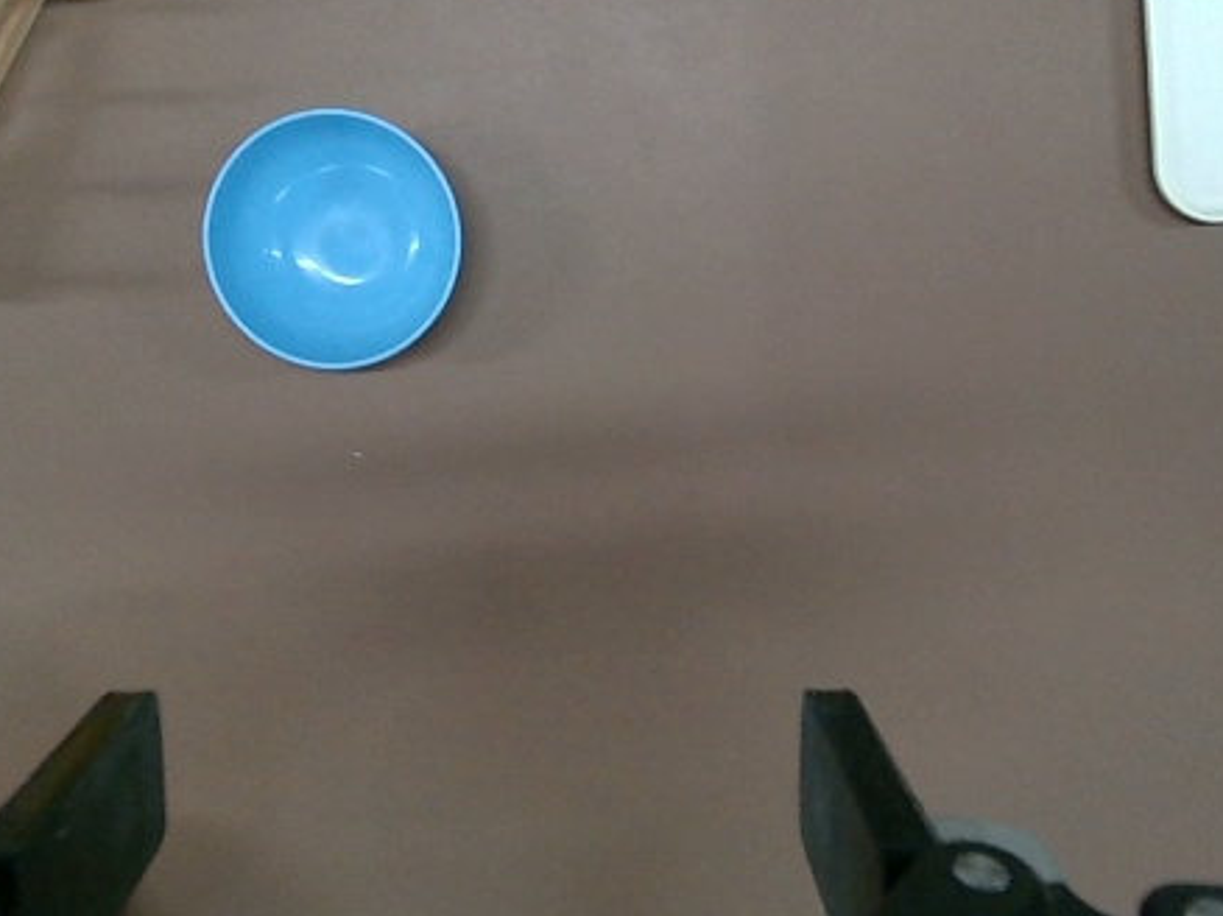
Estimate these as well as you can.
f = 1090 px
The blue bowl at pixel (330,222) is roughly 13.6 centimeters across.
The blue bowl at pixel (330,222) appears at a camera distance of 59.9 centimeters.
